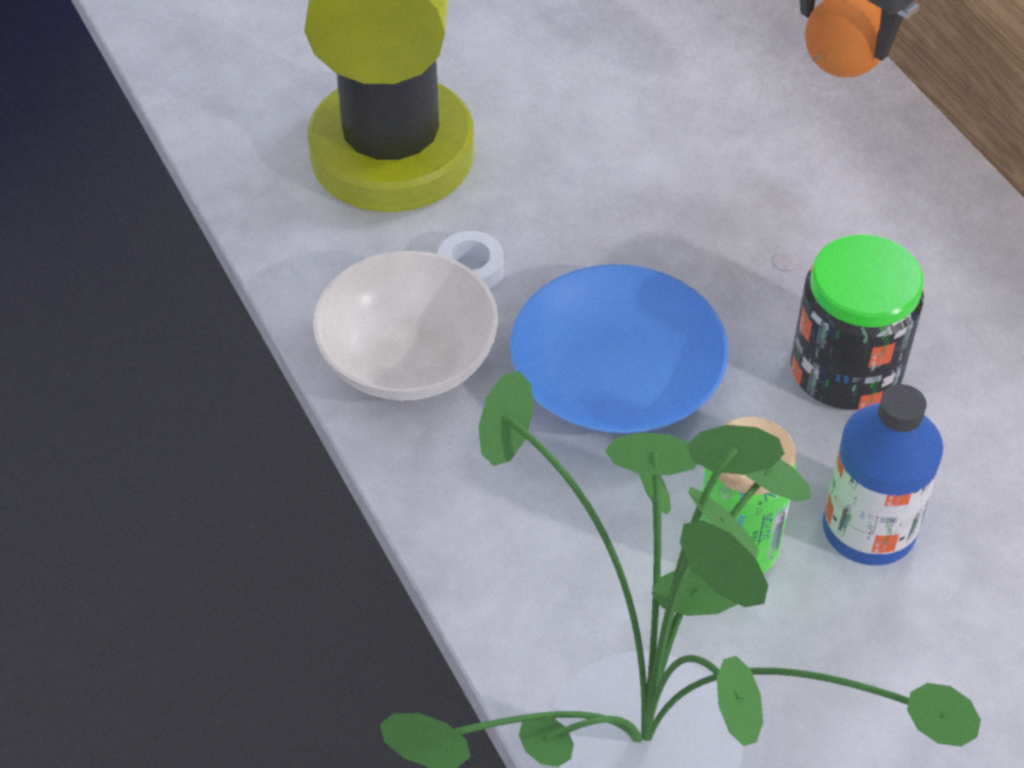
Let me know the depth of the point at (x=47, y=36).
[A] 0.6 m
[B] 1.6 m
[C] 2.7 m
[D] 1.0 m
C

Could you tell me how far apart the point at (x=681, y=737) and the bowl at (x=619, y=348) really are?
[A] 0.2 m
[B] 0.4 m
B

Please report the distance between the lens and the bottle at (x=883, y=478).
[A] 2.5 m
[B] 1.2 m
B

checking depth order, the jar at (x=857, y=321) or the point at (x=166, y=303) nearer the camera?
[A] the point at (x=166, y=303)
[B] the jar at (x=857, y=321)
B

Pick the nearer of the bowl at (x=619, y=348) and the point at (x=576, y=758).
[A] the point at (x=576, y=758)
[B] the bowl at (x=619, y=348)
A

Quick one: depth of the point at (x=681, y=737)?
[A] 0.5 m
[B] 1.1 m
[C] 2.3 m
B

